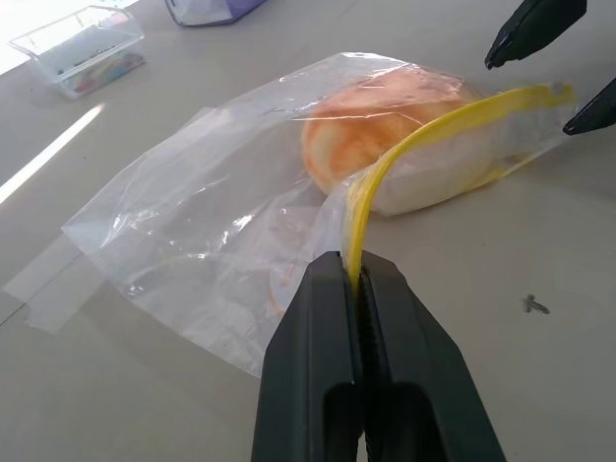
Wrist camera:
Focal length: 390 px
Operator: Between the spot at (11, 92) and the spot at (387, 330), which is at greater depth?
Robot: The spot at (11, 92).
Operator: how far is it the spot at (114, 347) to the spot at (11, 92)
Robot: 43.5 cm.
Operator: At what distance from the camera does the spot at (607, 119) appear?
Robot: 15.5 cm.
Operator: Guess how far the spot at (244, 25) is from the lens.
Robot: 40.5 cm.
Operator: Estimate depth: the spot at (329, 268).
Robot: 8.0 cm.
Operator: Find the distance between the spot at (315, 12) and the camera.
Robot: 37.7 cm.
